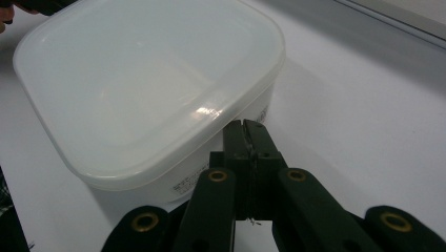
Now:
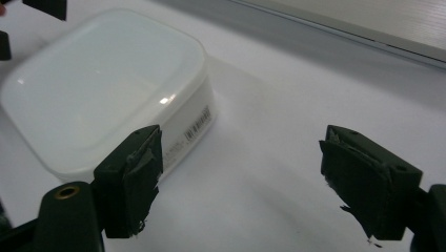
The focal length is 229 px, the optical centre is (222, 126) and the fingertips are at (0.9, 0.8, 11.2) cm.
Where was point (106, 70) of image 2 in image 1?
[151, 46]
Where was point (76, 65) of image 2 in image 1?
[113, 32]
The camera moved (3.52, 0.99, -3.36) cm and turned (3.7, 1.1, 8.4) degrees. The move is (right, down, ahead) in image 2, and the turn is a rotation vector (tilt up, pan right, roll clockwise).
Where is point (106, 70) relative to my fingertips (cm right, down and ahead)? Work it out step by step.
Same point in image 1: (151, 46)
Lens distortion: small
With the camera's turn undone = (151, 46) rotated by (-3.7, -1.1, -8.4) degrees = (138, 73)
Parallax in x = 138 - 106 = 32 px
Pixels from centre = 138 - 222 = -84 px
Depth = (focal length * move right - pixels from centre * move ahead) / parallax = (229 * 3.52 - (-84) * (-3.36)) / 32 = (806.08 - 282.24) / 32 = 523.84 / 32 = 16.4 cm
Right of the camera = (x - centre x) * depth / focal length = (106 - 222) * 16.4 / 229 = -8.3 cm
Down from the camera = (y - centre y) * depth / focal length = (70 - 126) * 16.4 / 229 = -4.0 cm
Offset = (right, down, depth) - fingertips = (-8.3, -4.0, 16.4) - (0.9, 0.8, 11.2) = (-9.2, -4.8, 5.2) cm
Between the fingers? no
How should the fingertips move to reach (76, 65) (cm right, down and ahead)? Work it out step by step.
Same point in image 1: (113, 32)
Lens distortion: small
With the camera's turn undone = (113, 32) rotated by (-3.7, -1.1, -8.4) degrees = (99, 65)
Parallax in x = 99 - 76 = 23 px
Pixels from centre = 99 - 222 = -123 px
Depth = (focal length * move right - pixels from centre * move ahead) / parallax = (229 * 3.52 - (-123) * (-3.36)) / 23 = (806.08 - 413.28) / 23 = 392.8 / 23 = 17.1 cm
Right of the camera = (x - centre x) * depth / focal length = (76 - 222) * 17.1 / 229 = -10.9 cm
Down from the camera = (y - centre y) * depth / focal length = (65 - 126) * 17.1 / 229 = -4.6 cm
Offset = (right, down, depth) - fingertips = (-10.9, -4.6, 17.1) - (0.9, 0.8, 11.2) = (-11.8, -5.4, 5.9) cm
Between the fingers? no
